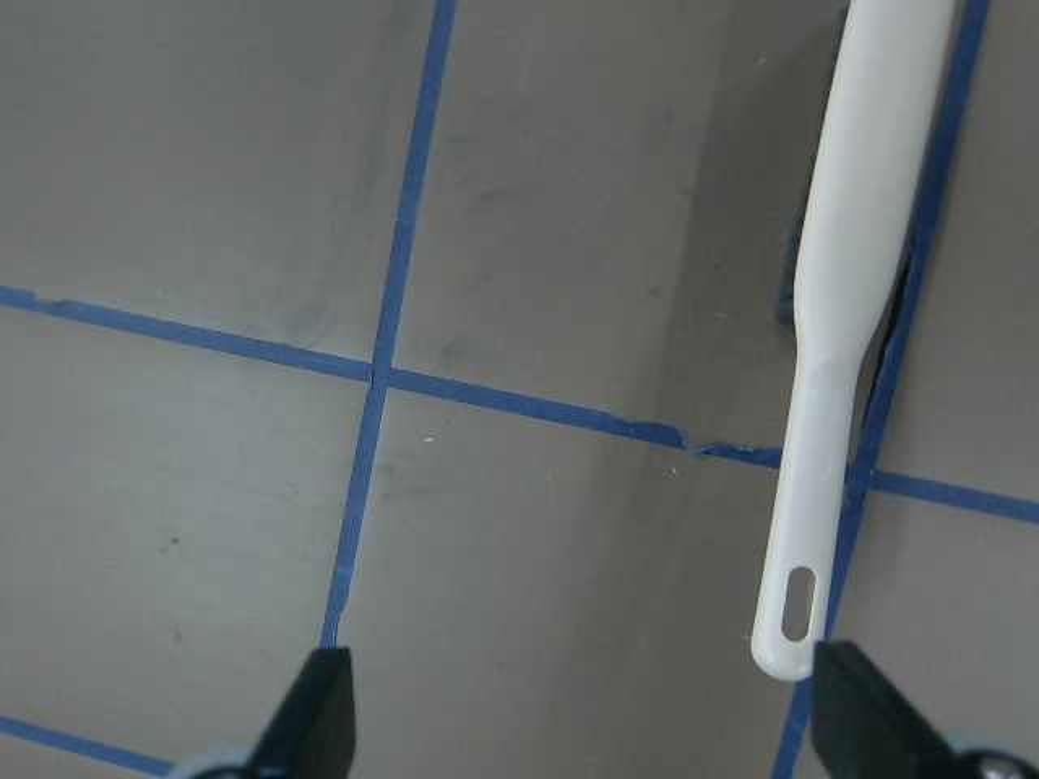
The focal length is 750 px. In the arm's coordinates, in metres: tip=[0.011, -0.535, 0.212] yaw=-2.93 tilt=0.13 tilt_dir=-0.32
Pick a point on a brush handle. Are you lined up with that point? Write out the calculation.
Brush handle: at (896, 39)
Going straight down, the gripper lands at: (597, 495)
Gap right in the picture ≈ 0.119 m
Gap up in the picture ≈ 0.187 m
Picture right, in the arm's axes = (cos(yaw), sin(yaw)) = (cos(-2.93), sin(-2.93)) = (-0.978, -0.210)
Picture up, in the arm's axes = (-sin(yaw), cos(yaw)) = (0.210, -0.978)
Move = gap right · picture right + gap up · picture up = 0.119 · (-0.978, -0.210) + 0.187 · (0.210, -0.978) = (-0.077, -0.208) m
New position = tip + move = (0.011, -0.535) + (-0.077, -0.208) = (-0.066, -0.743) m
Distance to move = √((-0.077)² + (-0.208)²) = 0.222 m
Lined up (within 0.02 m)? 0.222 ≥ 0.02, so no
